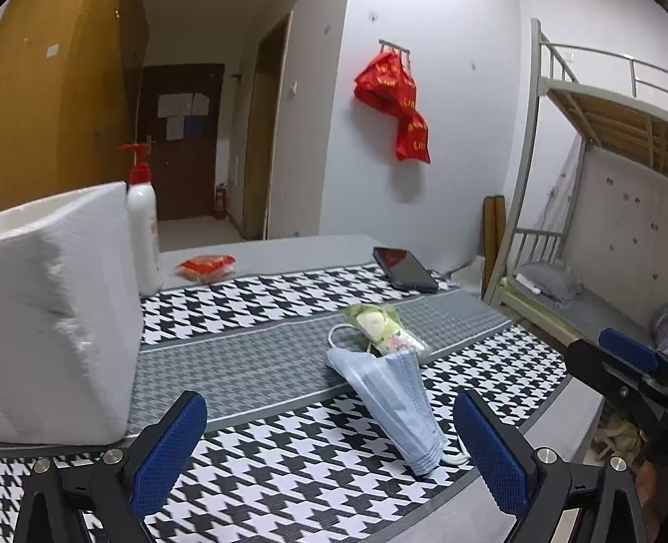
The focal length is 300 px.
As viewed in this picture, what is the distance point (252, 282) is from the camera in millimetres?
408

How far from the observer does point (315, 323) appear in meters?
0.334

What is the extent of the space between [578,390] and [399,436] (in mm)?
275

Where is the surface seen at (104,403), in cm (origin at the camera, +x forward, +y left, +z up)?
(13.5, 14.9, -8.0)

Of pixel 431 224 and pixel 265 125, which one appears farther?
pixel 265 125

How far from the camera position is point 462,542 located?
11.5 centimetres

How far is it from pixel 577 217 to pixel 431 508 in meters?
2.280

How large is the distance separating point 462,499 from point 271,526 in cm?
13.0

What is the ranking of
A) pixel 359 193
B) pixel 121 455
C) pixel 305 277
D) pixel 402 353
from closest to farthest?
pixel 121 455 → pixel 402 353 → pixel 305 277 → pixel 359 193

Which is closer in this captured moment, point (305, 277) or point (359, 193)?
point (305, 277)

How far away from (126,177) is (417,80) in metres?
2.800

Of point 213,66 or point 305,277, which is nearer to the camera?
point 305,277

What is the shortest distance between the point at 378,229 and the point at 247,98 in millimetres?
2082

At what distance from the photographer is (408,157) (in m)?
1.457

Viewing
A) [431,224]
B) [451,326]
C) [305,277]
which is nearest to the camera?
[451,326]

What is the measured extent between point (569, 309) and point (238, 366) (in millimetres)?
1510

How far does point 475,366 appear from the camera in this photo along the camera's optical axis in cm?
28.9

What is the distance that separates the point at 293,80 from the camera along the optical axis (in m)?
1.596

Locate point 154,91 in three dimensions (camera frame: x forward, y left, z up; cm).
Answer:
(262.6, 211.0, 225.6)

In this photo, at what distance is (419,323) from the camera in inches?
14.21

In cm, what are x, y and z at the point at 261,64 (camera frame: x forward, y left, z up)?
(221.5, 64.5, 194.5)

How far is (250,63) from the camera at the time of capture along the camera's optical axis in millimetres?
2430

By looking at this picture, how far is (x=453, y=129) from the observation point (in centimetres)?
162.0
